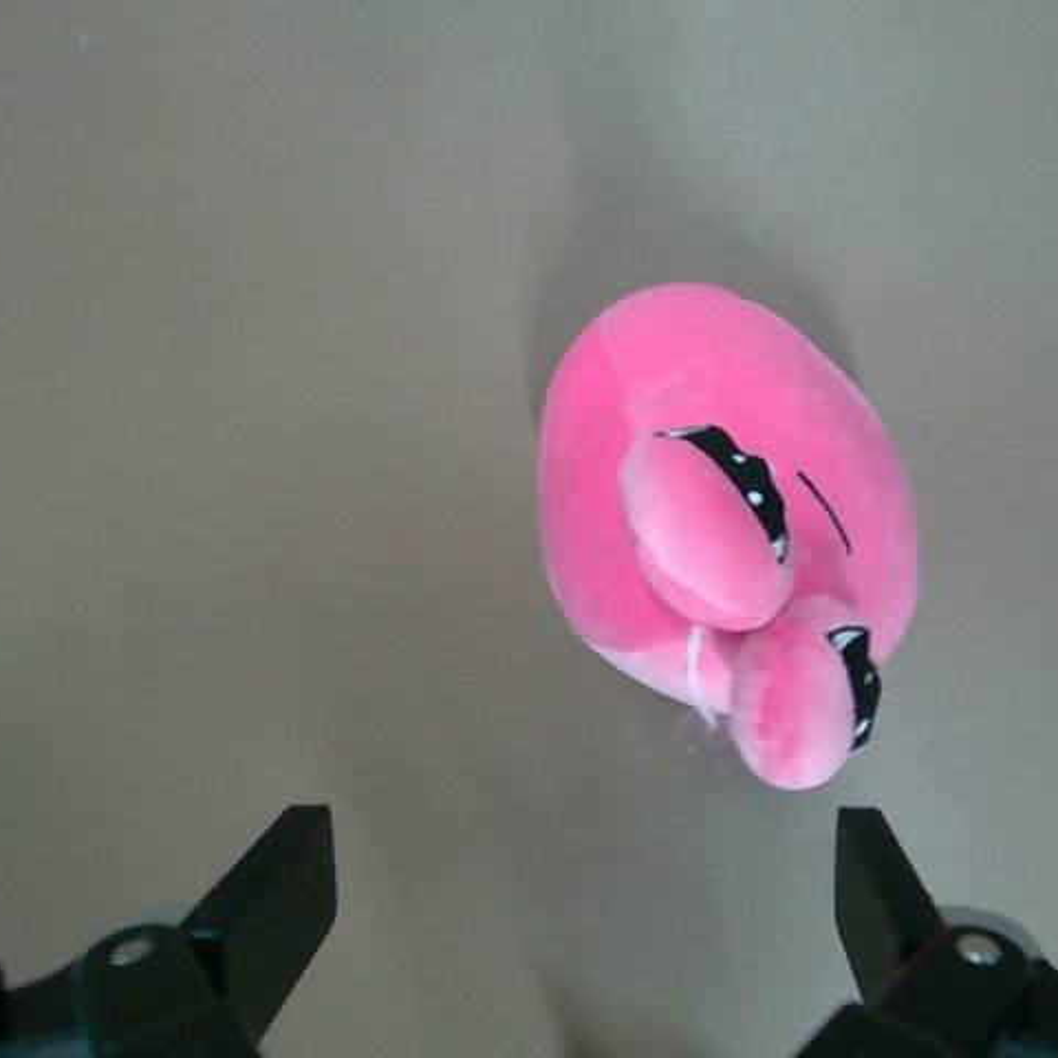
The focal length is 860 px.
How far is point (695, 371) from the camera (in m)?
0.296
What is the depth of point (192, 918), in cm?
11.6
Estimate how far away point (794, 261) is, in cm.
38.8
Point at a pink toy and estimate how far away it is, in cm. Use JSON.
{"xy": [730, 545], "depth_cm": 22.2}
